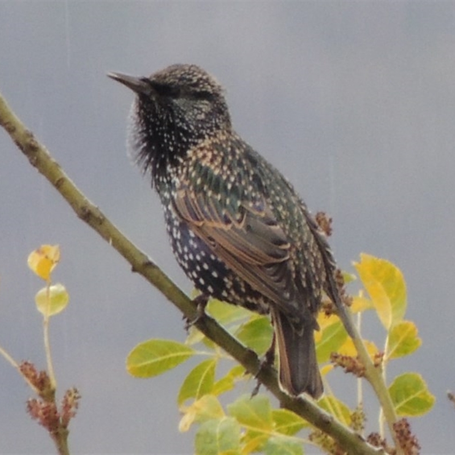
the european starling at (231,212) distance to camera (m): 0.703
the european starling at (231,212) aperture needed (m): 0.068
